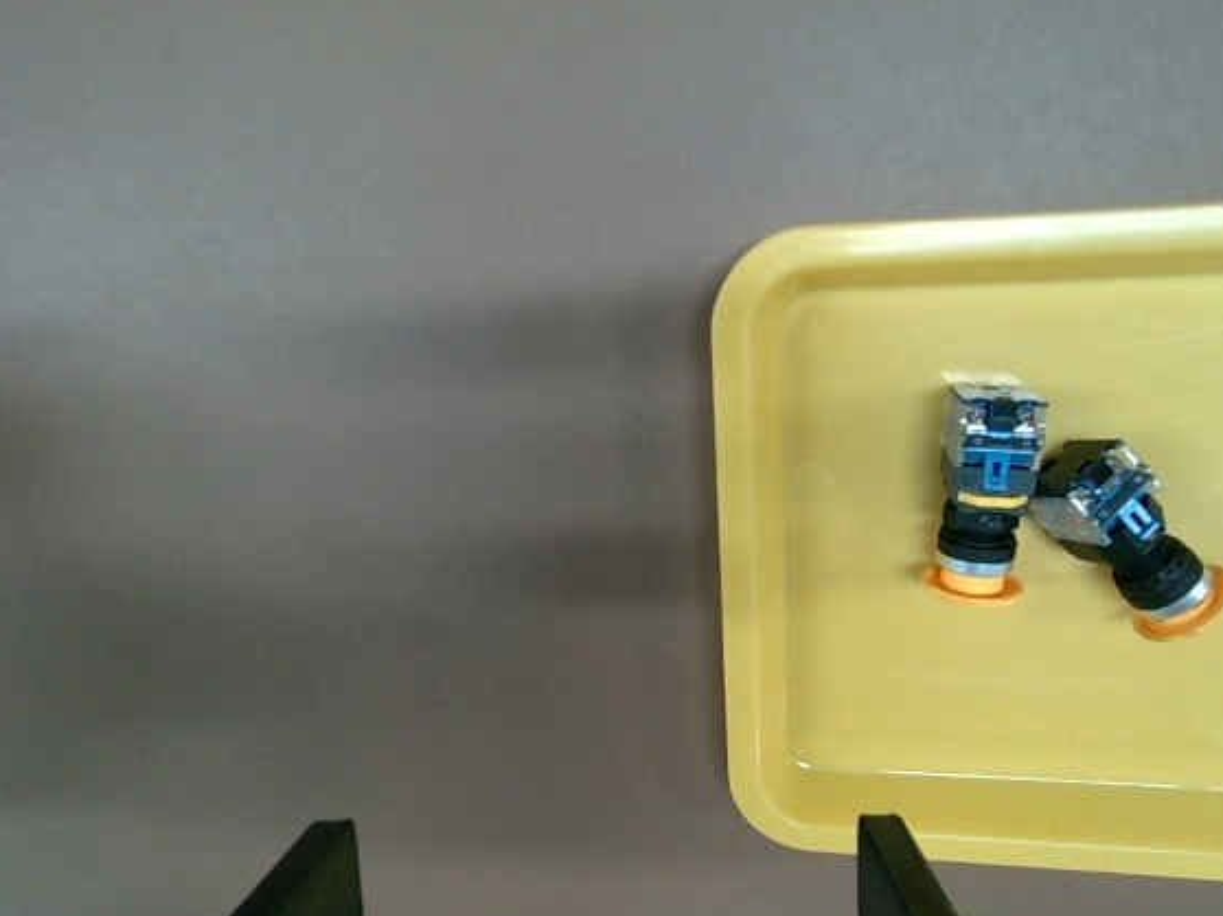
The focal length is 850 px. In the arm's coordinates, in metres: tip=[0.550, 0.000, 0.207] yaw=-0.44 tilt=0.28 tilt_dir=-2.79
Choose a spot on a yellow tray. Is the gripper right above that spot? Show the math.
Yellow tray: at (833, 654)
Going straight down, the gripper lands at: (726, 530)
Error right in the image: about 0.045 m
Error up in the image: about -0.064 m
Image right, in the arm's axes = (cos(yaw), sin(yaw)) = (cos(-0.44), sin(-0.44)) = (0.905, -0.426)
Image up, in the arm's axes = (-sin(yaw), cos(yaw)) = (0.426, 0.905)
Move = error right * image right + error up * image up = 0.045 * (0.905, -0.426) + (-0.064) * (0.426, 0.905) = (0.013, -0.077) m
Target = tip + move = (0.550, 0.000) + (0.013, -0.077) = (0.563, -0.077) m
Distance to move = sqrt(0.013^2 + (-0.077)^2) = 0.078 m
Lined up (within 0.02 m)? 0.078 >= 0.02, so no
